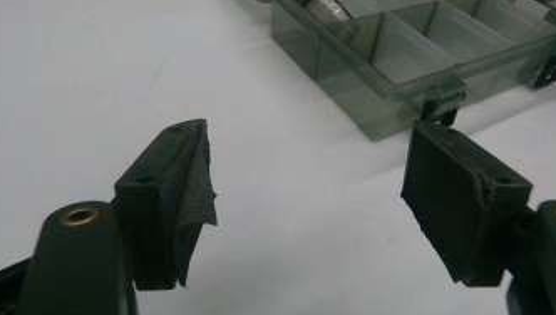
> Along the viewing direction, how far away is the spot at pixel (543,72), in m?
Depth: 0.244 meters.
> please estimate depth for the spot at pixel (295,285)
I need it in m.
That's 0.150 meters.
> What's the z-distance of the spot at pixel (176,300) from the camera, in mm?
Roughly 142 millimeters from the viewpoint.
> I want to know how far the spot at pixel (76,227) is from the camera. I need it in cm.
Looks like 7.0 centimeters.
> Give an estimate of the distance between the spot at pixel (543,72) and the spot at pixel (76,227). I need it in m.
Best guess: 0.290 meters.
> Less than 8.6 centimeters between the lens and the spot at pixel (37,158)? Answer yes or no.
No.
